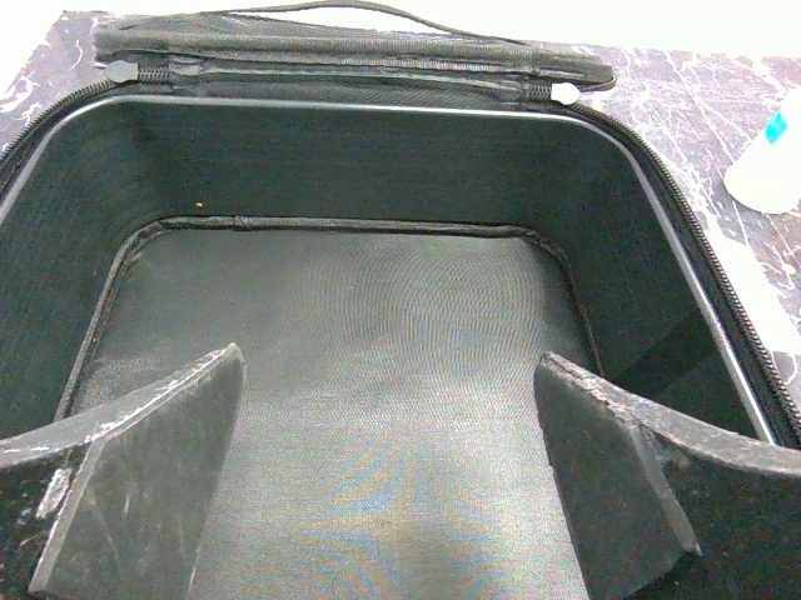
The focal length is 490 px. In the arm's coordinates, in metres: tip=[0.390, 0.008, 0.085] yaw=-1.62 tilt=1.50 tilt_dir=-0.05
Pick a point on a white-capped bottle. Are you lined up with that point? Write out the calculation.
White-capped bottle: pixel (764, 178)
Where the gripper would land if lowered vertically: (372, 450)
Error right in the picture ≈ 0.239 m
Error up in the picture ≈ 0.172 m
Picture right, in the arm's axes = (cos(yaw), sin(yaw)) = (cos(-1.62), sin(-1.62)) = (-0.049, -0.999)
Picture up, in the arm's axes = (-sin(yaw), cos(yaw)) = (0.999, -0.049)
Move = error right · picture right + error up · picture up = 0.239 · (-0.049, -0.999) + 0.172 · (0.999, -0.049) = (0.160, -0.247) m
Target = tip + move = (0.390, 0.008) + (0.160, -0.247) = (0.550, -0.239) m
Distance to move = √(0.160² + (-0.247)²) = 0.294 m
Lined up (within 0.02 m)? 0.294 ≥ 0.02, so no
